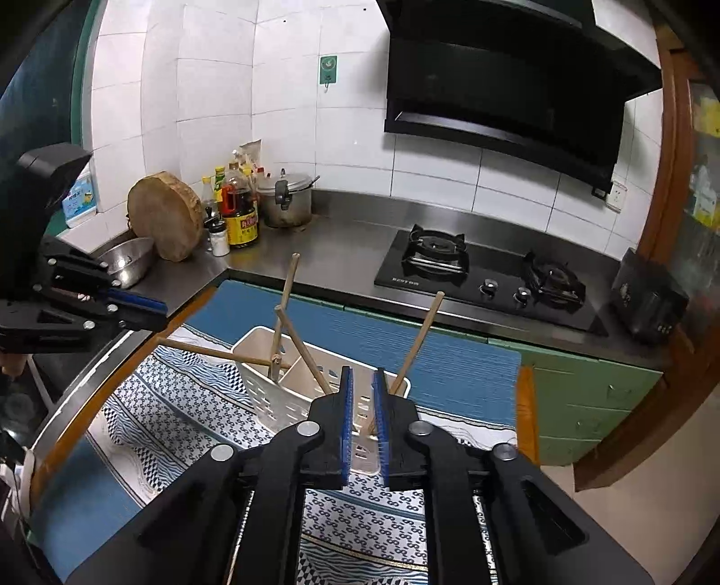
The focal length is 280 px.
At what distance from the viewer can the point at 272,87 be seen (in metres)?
0.869

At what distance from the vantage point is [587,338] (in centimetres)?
58.7

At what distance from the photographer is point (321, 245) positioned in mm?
909

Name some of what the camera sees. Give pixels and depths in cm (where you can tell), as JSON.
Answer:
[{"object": "round chopping block", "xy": [164, 222], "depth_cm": 70.6}, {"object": "black gas hob", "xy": [485, 270], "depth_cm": 83.5}, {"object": "pot", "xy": [285, 200], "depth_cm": 85.9}, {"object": "white slotted basket", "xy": [266, 397], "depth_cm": 29.3}, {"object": "metal bowl", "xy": [128, 260]}]

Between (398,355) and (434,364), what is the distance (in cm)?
6.6

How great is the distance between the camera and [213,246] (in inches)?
31.91

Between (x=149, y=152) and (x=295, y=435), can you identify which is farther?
(x=149, y=152)

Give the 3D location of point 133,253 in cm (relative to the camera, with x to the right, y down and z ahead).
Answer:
(-80.3, -19.0, 73.2)

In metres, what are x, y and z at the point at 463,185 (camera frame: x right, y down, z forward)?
(0.397, -0.459, 0.929)

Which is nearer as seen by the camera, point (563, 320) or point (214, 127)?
point (563, 320)

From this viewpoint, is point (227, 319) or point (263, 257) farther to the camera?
point (263, 257)

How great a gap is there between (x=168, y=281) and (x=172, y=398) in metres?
0.481

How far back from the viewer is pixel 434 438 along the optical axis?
0.073 metres

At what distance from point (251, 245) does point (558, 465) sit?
5.456 ft

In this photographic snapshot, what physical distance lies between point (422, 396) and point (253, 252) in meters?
0.698

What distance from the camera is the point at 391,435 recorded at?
79mm

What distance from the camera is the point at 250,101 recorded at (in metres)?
0.915

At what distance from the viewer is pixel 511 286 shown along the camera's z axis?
767 millimetres
